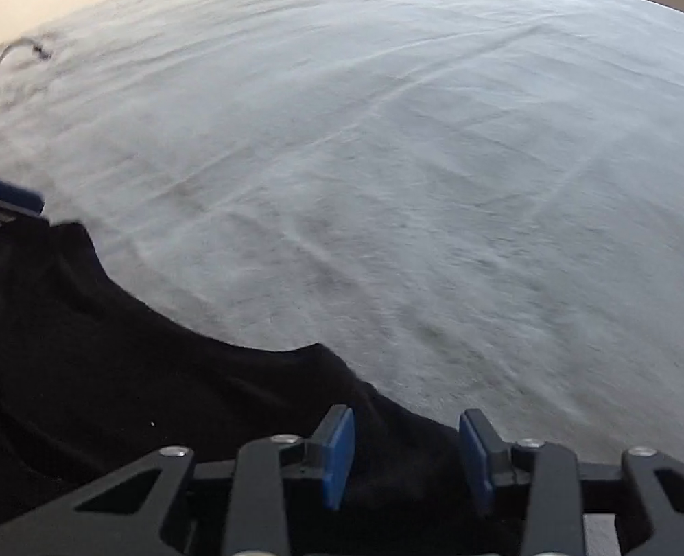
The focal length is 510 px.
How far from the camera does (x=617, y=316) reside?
226 mm

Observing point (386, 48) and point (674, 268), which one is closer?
point (674, 268)

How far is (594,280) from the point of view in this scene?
0.24 meters

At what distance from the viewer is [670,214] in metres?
0.28

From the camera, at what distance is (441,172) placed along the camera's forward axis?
330 millimetres

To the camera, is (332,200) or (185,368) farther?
(332,200)

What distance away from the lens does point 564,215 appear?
287mm

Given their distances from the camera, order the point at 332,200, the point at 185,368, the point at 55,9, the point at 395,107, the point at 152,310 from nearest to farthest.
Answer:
1. the point at 185,368
2. the point at 152,310
3. the point at 332,200
4. the point at 395,107
5. the point at 55,9

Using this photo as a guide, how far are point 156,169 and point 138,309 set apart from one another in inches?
6.21

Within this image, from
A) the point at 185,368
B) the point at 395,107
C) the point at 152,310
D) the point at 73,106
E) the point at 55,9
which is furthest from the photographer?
the point at 55,9

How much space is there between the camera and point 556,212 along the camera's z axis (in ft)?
0.95

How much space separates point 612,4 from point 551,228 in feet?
2.64

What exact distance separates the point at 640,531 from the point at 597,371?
158 millimetres

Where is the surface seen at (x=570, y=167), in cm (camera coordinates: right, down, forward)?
(15.9, -7.9, 32.9)

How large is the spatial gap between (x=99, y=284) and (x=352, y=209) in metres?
0.15

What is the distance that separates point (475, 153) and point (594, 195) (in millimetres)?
91

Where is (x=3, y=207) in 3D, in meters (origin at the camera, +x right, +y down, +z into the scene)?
(-0.208, -0.044, 0.260)

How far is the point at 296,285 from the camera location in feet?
0.85

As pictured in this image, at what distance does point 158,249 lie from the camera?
0.951ft

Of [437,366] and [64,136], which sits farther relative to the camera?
[64,136]

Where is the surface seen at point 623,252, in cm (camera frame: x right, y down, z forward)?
(15.9, -1.6, 25.9)

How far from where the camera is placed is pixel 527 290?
24.4cm

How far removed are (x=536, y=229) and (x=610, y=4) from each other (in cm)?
79.5
